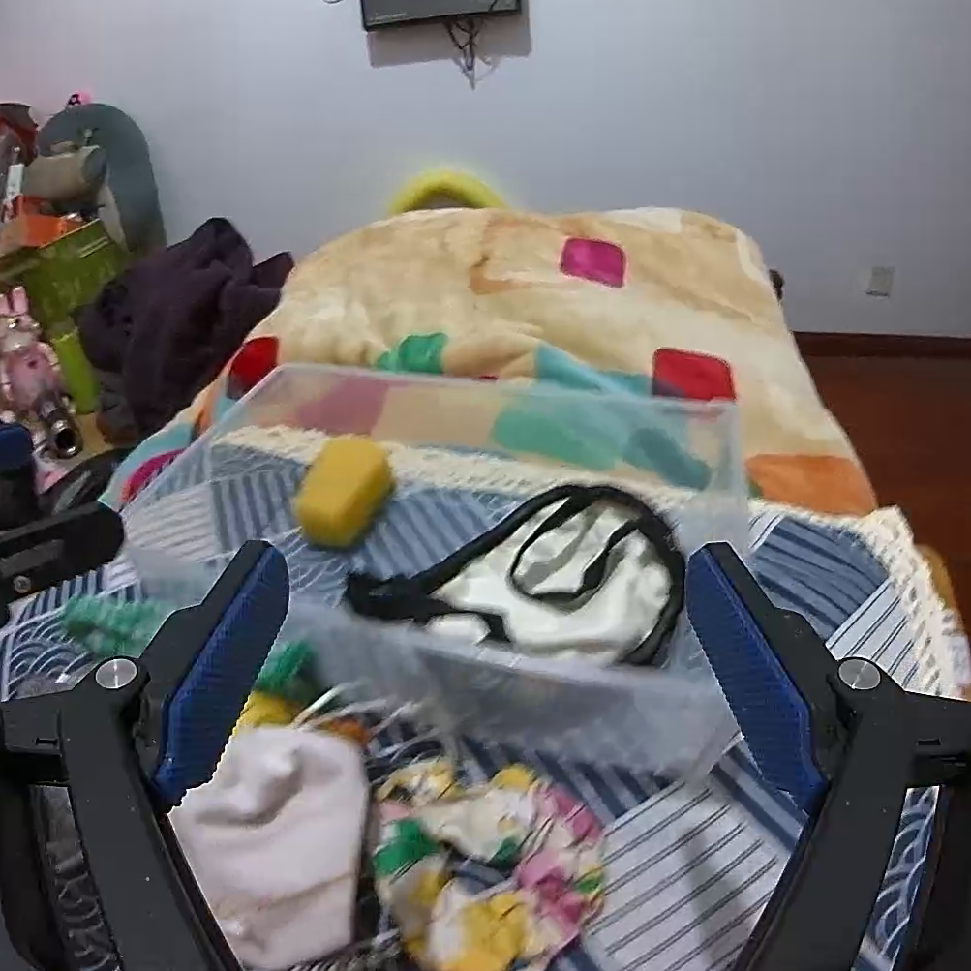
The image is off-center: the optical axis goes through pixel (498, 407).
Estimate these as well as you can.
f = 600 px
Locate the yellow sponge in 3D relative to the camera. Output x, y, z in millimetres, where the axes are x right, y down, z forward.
(-72, 44, 302)

